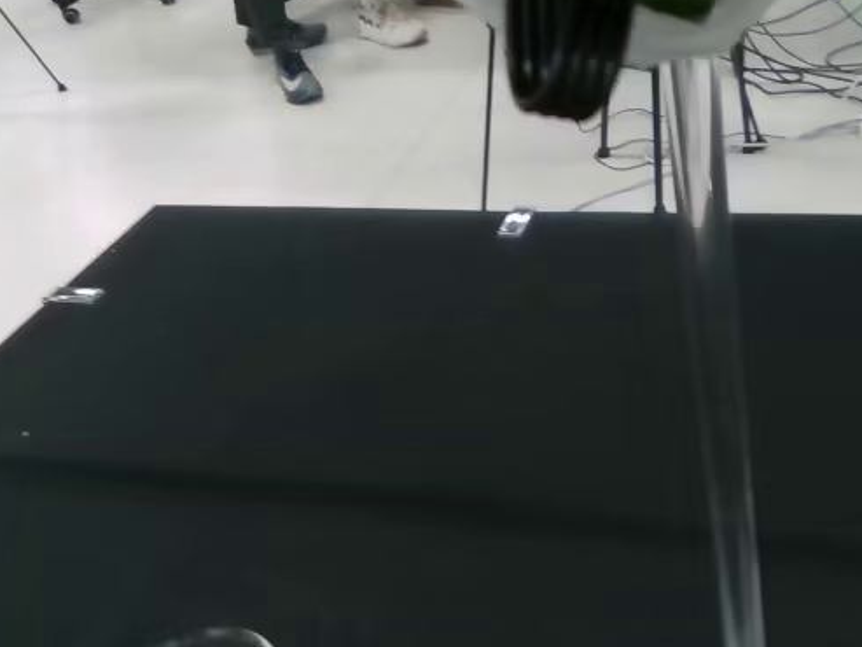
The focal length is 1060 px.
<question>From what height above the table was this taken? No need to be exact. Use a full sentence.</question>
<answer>The camera is 40 cm above the table.</answer>
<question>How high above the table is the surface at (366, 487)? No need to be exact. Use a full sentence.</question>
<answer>Measured up from the table, the surface at (366, 487) is at 0 cm.</answer>
